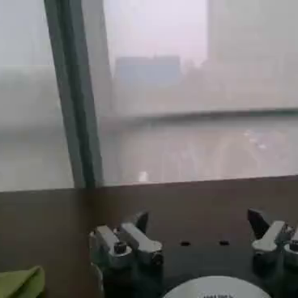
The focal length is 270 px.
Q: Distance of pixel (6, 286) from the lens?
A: around 39.0 cm
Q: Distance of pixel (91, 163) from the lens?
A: around 89.2 cm
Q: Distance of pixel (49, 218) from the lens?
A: around 58.2 cm
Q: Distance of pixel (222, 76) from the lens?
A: around 78.7 cm
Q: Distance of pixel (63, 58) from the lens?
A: around 81.5 cm
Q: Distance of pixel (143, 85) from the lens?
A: around 81.8 cm
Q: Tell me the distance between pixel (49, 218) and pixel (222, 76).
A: around 60.3 cm
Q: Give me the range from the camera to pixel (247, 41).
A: around 75.1 cm
